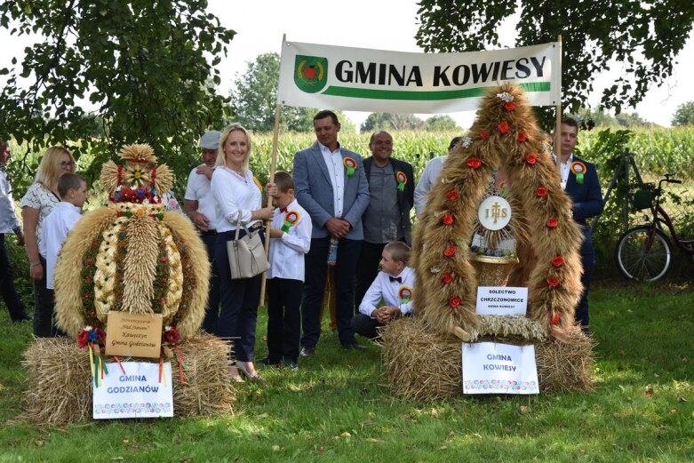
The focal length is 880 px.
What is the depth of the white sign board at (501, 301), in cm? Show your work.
Edge pixels: (476, 301), (527, 301)
True size ≈ 37.2 cm
Size in the image = 527 - 476 = 51 px
Depth = focal length · true size / size in the image = 880 · 37.2 / 51 = 641.9 cm
